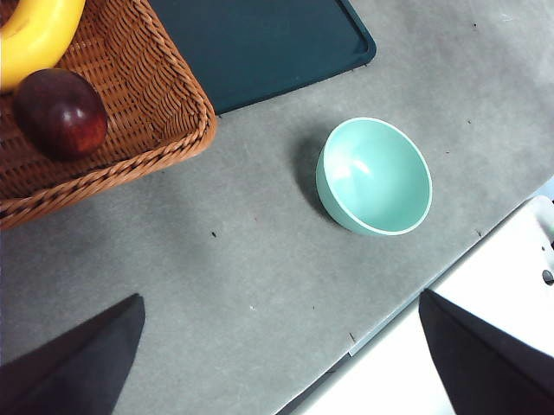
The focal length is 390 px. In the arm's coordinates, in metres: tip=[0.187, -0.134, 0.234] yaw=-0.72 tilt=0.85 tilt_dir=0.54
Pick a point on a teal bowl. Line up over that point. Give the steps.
Teal bowl: at (372, 175)
Where the gripper would land: (195, 357)
Error right in the picture ≈ 0.173 m
Error up in the picture ≈ 0.189 m
Picture right, in the arm's axes = (cos(yaw), sin(yaw)) = (cos(-0.72), sin(-0.72)) = (0.752, -0.659)
Picture up, in the arm's axes = (-sin(yaw), cos(yaw)) = (0.659, 0.752)
Move = error right × picture right + error up × picture up = 0.173 × (0.752, -0.659) + 0.189 × (0.659, 0.752) = (0.255, 0.028) m
New position = tip + move = (0.187, -0.134) + (0.255, 0.028) = (0.442, -0.106) m
Length of the move = √(0.255² + 0.028²) = 0.257 m
Already lined up (within 0.02 m)? 0.257 ≥ 0.02, so no
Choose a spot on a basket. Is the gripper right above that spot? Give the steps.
Basket: at (162, 123)
Where the gripper would land: (195, 357)
Error right in the picture ≈ -0.050 m
Error up in the picture ≈ 0.188 m
Picture right, in the arm's axes = (cos(yaw), sin(yaw)) = (cos(-0.72), sin(-0.72)) = (0.752, -0.659)
Picture up, in the arm's axes = (-sin(yaw), cos(yaw)) = (0.659, 0.752)
Move = error right × picture right + error up × picture up = -0.050 × (0.752, -0.659) + 0.188 × (0.659, 0.752) = (0.086, 0.174) m
New position = tip + move = (0.187, -0.134) + (0.086, 0.174) = (0.273, 0.040) m
Length of the move = √(0.086² + 0.174²) = 0.194 m
Lined up (within 0.02 m)? 0.194 ≥ 0.02, so no
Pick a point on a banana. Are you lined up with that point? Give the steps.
Banana: at (37, 34)
Where the gripper would land: (195, 357)
Error right in the picture ≈ -0.145 m
Error up in the picture ≈ 0.215 m
Picture right, in the arm's axes = (cos(yaw), sin(yaw)) = (cos(-0.72), sin(-0.72)) = (0.752, -0.659)
Picture up, in the arm's axes = (-sin(yaw), cos(yaw)) = (0.659, 0.752)
Move = error right × picture right + error up × picture up = -0.145 × (0.752, -0.659) + 0.215 × (0.659, 0.752) = (0.033, 0.257) m
New position = tip + move = (0.187, -0.134) + (0.033, 0.257) = (0.220, 0.123) m
Length of the move = √(0.033² + 0.257²) = 0.259 m
Lined up (within 0.02 m)? 0.259 ≥ 0.02, so no
